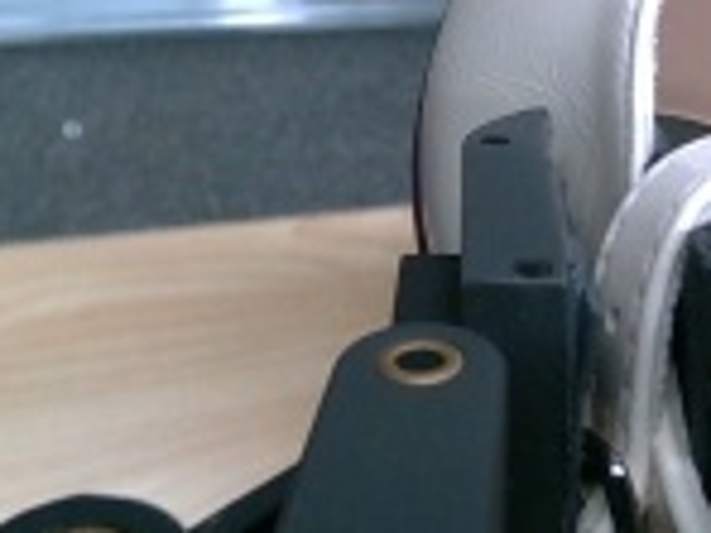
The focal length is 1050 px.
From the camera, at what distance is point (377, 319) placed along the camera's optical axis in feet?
1.600

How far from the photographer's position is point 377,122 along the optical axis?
1.337 m

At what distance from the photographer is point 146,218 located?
1.224 metres

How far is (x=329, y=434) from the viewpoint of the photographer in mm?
70

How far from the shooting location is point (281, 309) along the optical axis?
0.482 metres

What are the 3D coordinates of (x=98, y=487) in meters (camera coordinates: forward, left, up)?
(0.435, 0.099, -0.086)

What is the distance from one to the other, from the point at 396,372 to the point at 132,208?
3.876 feet

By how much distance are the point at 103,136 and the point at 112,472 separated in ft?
2.888

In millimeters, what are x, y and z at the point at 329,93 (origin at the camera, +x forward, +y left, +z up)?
(1345, 31, 223)

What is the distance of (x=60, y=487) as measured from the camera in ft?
1.421

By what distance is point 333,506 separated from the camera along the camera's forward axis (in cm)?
6.4

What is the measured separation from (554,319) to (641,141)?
0.126ft

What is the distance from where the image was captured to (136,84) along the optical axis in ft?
4.275

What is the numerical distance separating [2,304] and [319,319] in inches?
5.24

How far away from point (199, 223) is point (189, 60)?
0.772 feet

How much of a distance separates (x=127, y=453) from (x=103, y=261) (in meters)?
0.088

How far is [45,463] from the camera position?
0.437 m

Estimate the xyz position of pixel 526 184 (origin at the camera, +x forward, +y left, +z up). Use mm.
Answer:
(96, -16, 8)
